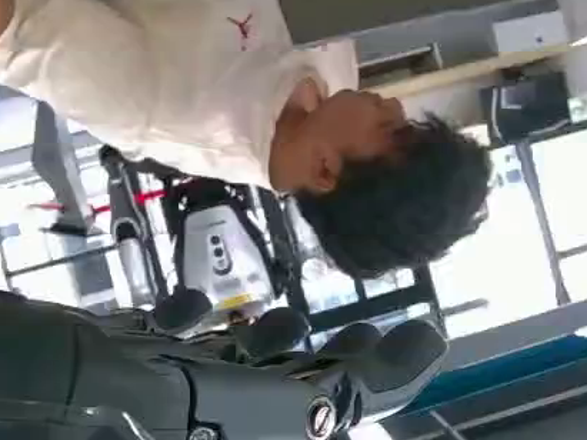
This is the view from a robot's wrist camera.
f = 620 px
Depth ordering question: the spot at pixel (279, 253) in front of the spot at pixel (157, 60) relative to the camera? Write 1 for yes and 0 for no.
0
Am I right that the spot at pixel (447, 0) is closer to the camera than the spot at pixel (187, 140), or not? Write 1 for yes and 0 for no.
1
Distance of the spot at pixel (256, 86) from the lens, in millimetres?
About 826 millimetres
